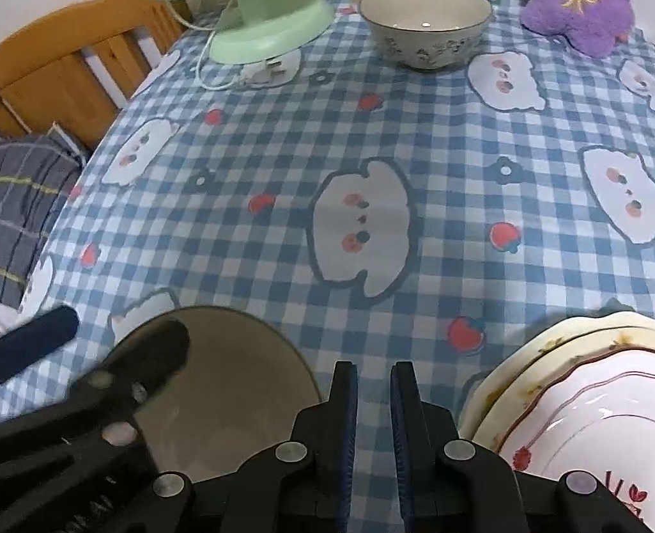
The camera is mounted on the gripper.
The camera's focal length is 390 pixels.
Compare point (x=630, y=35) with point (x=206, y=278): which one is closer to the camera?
point (x=206, y=278)
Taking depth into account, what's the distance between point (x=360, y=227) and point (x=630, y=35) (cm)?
48.8 centimetres
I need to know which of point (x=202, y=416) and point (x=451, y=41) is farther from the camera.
point (x=451, y=41)
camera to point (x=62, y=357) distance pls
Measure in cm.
28.9 centimetres
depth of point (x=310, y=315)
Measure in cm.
26.3 centimetres
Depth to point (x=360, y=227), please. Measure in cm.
28.5 centimetres
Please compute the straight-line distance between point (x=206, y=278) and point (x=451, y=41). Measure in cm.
28.4 centimetres
